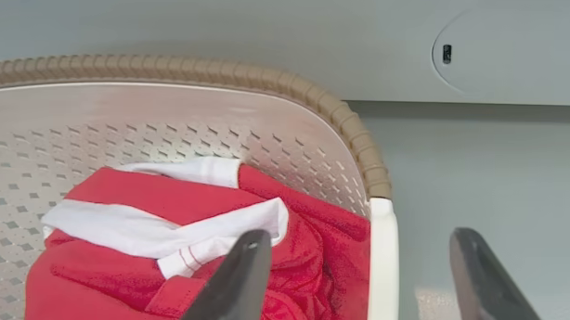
- nearer item, point (503, 183) vs point (148, 253): point (148, 253)
- measured depth of point (304, 262) (centimeters): 23
- distance between point (456, 189) and point (6, 300) (centimeters): 29
- range to point (456, 189) (centimeters): 30
- closer to camera (point (6, 300) vs point (127, 312)): point (127, 312)
- camera range to point (136, 266) (centimeters): 24
